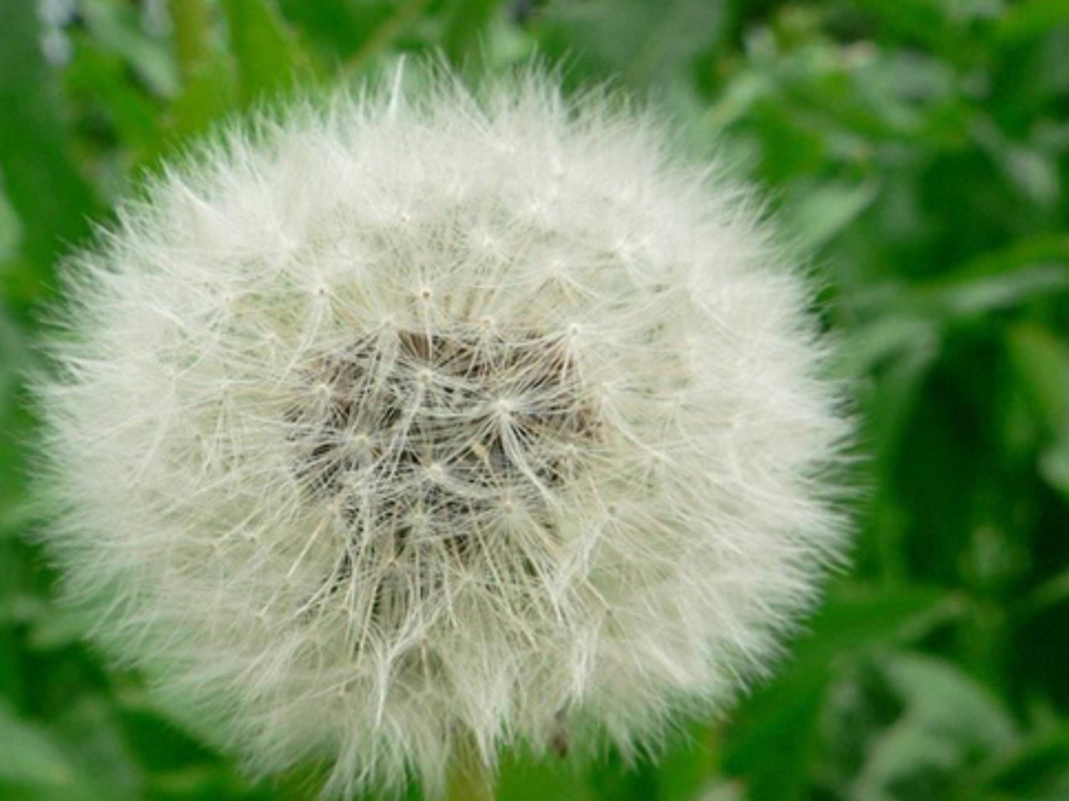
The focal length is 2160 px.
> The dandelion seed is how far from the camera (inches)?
About 4.6 inches from the camera.
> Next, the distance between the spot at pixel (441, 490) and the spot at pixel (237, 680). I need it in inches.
Just about 0.6 inches.
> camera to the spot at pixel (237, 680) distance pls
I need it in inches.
I'd say 4.6 inches.
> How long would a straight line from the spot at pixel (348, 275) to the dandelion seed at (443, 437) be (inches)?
My estimate is 0.4 inches.
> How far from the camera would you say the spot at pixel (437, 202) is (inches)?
The spot at pixel (437, 202) sits about 4.8 inches away.
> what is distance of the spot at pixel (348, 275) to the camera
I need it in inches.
Looks like 4.7 inches.
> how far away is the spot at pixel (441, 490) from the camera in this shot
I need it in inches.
The spot at pixel (441, 490) sits about 4.5 inches away.
